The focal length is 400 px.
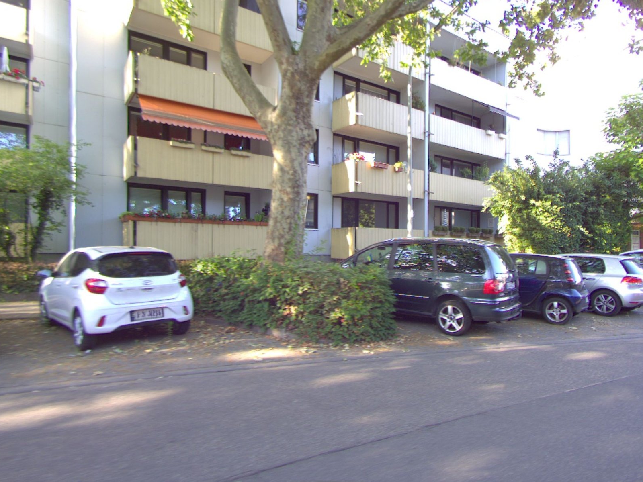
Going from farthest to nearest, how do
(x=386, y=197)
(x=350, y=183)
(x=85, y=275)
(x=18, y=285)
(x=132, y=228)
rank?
(x=386, y=197), (x=350, y=183), (x=132, y=228), (x=18, y=285), (x=85, y=275)

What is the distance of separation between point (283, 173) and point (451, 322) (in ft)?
14.0

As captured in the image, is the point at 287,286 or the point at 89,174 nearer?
the point at 287,286

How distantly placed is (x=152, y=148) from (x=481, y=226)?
18870 mm

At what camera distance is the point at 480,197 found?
21625mm

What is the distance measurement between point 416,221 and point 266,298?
538 inches

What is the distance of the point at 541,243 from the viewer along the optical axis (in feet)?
52.8

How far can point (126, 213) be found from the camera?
15.1m

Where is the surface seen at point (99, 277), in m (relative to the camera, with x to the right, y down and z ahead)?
(-3.29, 0.53, 5.96)

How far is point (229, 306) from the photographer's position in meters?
7.62

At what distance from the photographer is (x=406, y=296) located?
7830 millimetres

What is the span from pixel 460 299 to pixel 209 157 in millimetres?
11156

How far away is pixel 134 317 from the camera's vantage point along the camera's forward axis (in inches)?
239

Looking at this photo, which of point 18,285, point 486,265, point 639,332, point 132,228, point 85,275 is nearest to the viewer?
point 85,275

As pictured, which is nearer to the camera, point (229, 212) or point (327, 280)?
point (327, 280)

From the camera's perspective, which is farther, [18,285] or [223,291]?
[18,285]

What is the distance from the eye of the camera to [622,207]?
1758cm

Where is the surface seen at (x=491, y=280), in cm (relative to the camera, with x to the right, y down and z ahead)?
(302, 67, 694)

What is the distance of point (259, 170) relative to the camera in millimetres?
16155

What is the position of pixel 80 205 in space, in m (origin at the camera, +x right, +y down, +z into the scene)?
(-7.85, -1.11, 13.12)

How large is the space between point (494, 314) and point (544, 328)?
81.7 inches

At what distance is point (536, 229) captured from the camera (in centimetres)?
1604

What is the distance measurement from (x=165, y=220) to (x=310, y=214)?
715 cm
